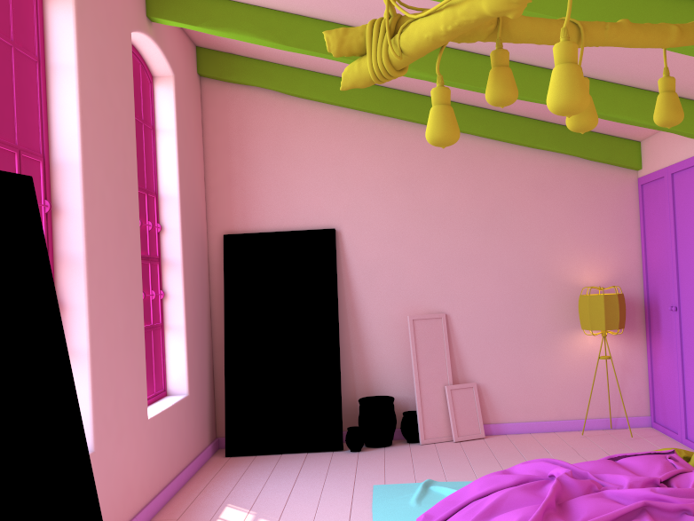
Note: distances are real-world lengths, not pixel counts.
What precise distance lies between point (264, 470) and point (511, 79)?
541 centimetres

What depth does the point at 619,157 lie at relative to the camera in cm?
791

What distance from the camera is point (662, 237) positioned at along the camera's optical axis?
745 cm

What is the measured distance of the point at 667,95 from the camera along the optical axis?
2.67m

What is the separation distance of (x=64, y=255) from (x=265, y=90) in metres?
3.89

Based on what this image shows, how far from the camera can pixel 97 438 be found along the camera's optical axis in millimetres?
4862

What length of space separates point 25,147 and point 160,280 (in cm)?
269

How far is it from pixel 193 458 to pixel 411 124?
392 centimetres

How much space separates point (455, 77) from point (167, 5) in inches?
93.5

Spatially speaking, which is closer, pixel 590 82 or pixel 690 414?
pixel 590 82

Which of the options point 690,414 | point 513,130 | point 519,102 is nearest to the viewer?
point 690,414

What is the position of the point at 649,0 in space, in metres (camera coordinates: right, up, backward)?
(1.72, 1.48, -4.41)

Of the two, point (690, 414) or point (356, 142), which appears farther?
point (356, 142)

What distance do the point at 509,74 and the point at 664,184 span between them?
557 centimetres

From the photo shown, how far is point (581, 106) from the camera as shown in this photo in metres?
1.82

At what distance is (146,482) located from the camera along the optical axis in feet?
19.0

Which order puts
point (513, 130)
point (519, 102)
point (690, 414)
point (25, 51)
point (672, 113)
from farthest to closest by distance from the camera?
point (513, 130), point (519, 102), point (690, 414), point (25, 51), point (672, 113)

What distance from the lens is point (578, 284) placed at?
8.04 meters

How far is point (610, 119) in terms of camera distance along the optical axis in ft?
20.7

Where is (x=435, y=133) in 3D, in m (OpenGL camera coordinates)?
(0.25, 0.37, -2.26)

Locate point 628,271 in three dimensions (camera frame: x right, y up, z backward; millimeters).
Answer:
(2917, -110, -8016)

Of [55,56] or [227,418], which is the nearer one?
[55,56]

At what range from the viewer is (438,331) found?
315 inches
